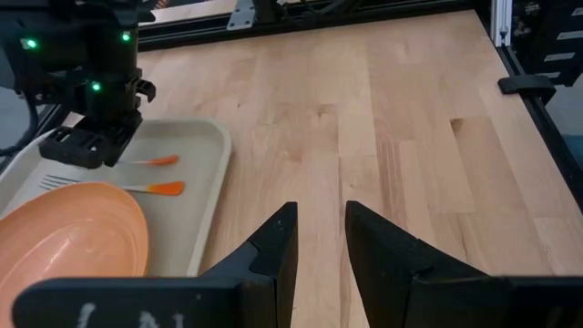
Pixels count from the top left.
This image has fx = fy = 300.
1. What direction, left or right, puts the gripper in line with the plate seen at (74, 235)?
Easy: left.
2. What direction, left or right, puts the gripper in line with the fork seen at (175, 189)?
Easy: left.
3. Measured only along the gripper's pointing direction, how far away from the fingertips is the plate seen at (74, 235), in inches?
Approx. 8.6 in.
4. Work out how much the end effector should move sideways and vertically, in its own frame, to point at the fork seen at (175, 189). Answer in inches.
Move the gripper 6.5 in left and 4.1 in down.
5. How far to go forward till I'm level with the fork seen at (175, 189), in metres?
Roughly 0.253 m ahead of the tips.
